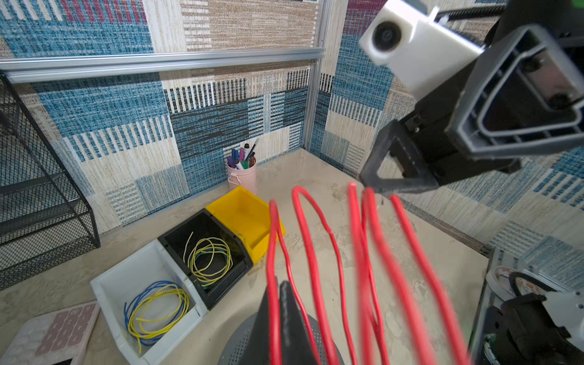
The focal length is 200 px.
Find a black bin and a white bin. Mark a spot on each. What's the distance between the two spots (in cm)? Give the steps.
Black bin: at (203, 224), depth ≈ 52.8 cm
White bin: at (148, 266), depth ≈ 44.6 cm
Difference in the image plane ≈ 11.2 cm
Depth difference = 52.8 - 44.6 = 8.2 cm
Straight-line distance = √(difference in the image plane² + depth difference²) = √(11.2² + 8.2²) = 13.9 cm
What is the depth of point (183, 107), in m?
0.568
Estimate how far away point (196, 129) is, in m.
0.619
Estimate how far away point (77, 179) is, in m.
0.479
